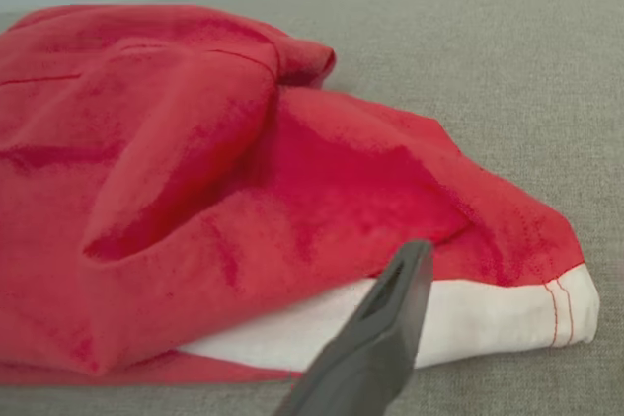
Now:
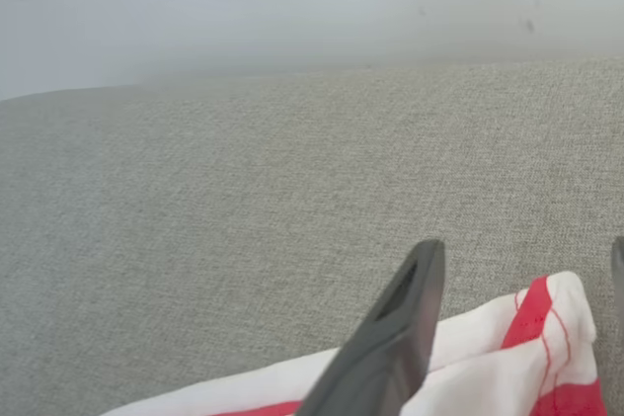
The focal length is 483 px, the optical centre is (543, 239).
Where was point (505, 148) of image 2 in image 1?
out of view
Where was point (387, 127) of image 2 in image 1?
out of view
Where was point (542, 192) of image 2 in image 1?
[360, 3]
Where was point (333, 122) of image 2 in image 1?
out of view
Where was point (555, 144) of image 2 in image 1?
out of view
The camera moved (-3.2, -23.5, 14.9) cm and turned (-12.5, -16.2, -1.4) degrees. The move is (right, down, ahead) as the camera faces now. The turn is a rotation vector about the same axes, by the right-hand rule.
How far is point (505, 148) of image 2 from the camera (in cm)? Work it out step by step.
Match in image 1: out of view, so can't triangulate
Depth: about 20.3 cm
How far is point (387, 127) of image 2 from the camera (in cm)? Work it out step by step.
Match in image 1: out of view, so can't triangulate
Depth: about 23.2 cm
